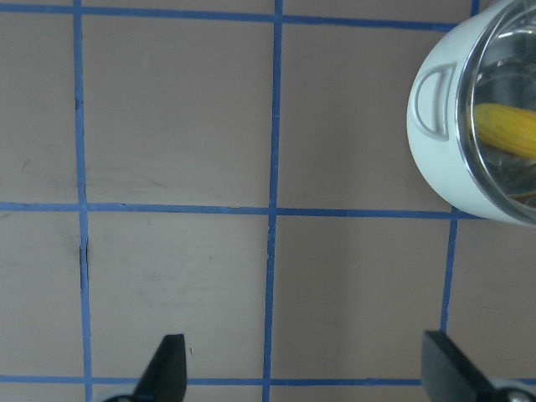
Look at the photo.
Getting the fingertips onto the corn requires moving 24.2 cm to the right, 11.0 cm up and 26.7 cm forward.
